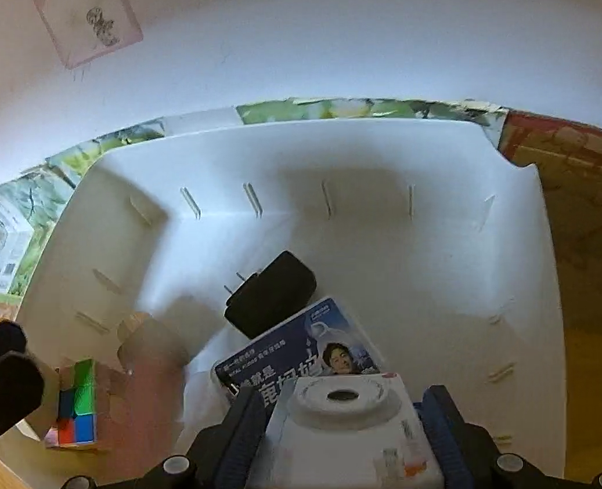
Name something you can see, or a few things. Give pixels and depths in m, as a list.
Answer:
- black plug adapter [270,292]: 0.219 m
- white plastic bin [525,263]: 0.152 m
- colour-tiled puzzle cube [75,408]: 0.173 m
- glossy blue printed box [305,350]: 0.183 m
- white carton [345,460]: 0.079 m

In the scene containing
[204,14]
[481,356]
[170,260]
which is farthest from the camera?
[170,260]

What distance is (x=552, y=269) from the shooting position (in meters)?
0.12

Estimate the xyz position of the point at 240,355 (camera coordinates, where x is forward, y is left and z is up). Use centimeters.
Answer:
(19.1, 3.5, -6.0)

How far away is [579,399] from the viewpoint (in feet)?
0.52

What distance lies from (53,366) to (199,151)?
0.625 ft

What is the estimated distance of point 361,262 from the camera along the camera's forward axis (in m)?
0.24

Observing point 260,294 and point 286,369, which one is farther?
point 260,294

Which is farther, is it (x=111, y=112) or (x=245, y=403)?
(x=111, y=112)

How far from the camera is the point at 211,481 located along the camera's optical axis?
6.6 cm

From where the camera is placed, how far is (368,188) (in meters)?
0.24

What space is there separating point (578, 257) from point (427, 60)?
0.590 ft

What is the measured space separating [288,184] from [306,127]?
2.12 inches

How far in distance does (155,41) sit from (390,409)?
221 millimetres

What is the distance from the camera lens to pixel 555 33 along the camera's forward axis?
0.394 feet

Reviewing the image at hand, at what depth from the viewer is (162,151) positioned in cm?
24.8

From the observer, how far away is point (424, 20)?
0.14 m

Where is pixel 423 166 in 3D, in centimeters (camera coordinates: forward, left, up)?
(21.1, -7.4, 5.0)
